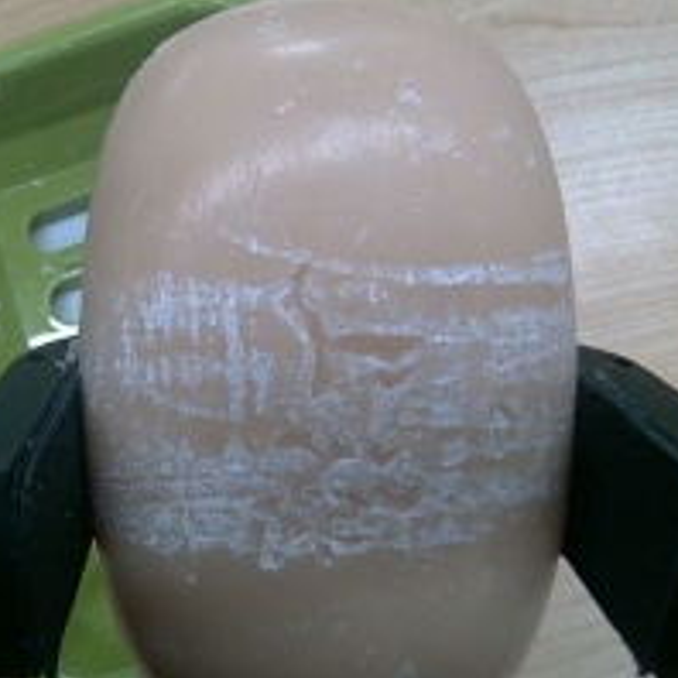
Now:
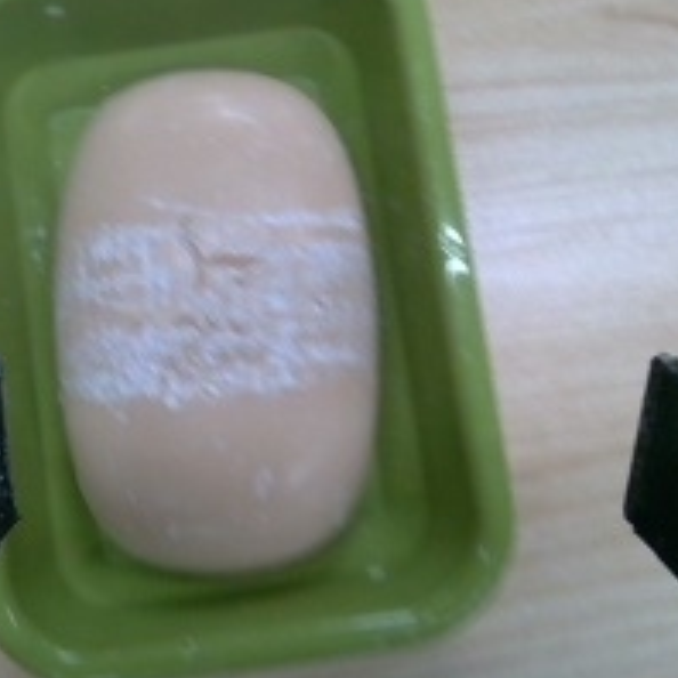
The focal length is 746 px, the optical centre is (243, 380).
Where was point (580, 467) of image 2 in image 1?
hidden
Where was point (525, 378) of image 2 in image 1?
hidden
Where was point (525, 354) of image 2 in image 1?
hidden
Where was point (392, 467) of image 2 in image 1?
hidden
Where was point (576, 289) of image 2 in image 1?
hidden
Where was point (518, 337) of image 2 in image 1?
hidden
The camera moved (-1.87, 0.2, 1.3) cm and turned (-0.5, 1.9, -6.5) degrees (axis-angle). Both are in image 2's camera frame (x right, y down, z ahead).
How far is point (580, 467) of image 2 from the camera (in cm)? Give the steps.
Same point in image 1: hidden, so can't triangulate
Estimated depth ~ 16.0 cm
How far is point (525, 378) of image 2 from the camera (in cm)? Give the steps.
Same point in image 1: hidden, so can't triangulate
Estimated depth ~ 16.2 cm
